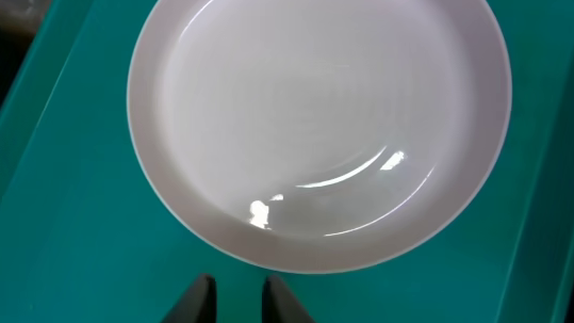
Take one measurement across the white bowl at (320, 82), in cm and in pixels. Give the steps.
Physical span: about 18.1 cm
Edges: (130, 123), (507, 123)
Span in pixels = 507 - 130 = 377 px
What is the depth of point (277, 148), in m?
0.19
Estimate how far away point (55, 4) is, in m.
0.21
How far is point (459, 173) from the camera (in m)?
0.16
